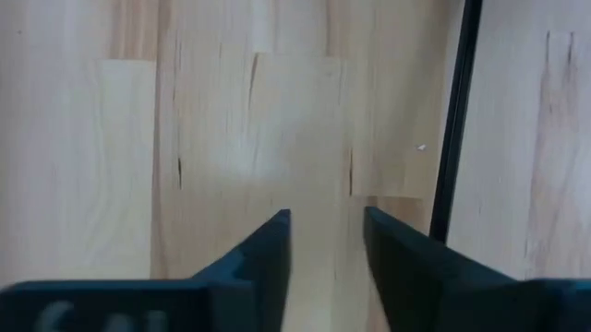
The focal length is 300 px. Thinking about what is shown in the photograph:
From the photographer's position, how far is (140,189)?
134 mm

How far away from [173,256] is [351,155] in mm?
93

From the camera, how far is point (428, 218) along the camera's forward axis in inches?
5.28

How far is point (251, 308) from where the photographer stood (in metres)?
0.054

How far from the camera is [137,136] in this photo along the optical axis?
133 millimetres

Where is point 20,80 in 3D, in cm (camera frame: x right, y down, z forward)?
(-12.4, -4.0, 13.2)

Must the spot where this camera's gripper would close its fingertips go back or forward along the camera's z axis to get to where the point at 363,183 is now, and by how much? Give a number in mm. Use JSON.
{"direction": "forward", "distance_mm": 24}

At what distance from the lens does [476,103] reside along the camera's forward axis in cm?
13.2

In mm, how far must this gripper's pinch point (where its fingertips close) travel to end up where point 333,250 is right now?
32

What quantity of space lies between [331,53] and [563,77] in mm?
103

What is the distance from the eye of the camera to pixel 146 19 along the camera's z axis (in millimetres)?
131

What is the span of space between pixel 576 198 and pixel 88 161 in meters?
0.221

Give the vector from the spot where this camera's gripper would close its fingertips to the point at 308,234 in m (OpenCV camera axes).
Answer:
(-0.005, 0.010, 0.026)

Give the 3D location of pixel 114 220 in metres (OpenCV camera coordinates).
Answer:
(-0.084, 0.023, 0.135)

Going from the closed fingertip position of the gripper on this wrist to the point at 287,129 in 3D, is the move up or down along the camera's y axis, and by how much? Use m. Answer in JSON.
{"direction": "up", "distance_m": 0.037}

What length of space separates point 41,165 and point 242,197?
93 millimetres

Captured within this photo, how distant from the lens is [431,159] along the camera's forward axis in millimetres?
133

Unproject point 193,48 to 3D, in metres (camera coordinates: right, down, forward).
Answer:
(-0.046, -0.054, 0.132)

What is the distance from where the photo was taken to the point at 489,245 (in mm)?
134

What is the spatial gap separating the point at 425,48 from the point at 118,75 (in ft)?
0.448

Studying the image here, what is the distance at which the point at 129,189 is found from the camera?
13.4 centimetres

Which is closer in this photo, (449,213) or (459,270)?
(459,270)

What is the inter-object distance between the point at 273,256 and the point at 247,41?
9.9 centimetres
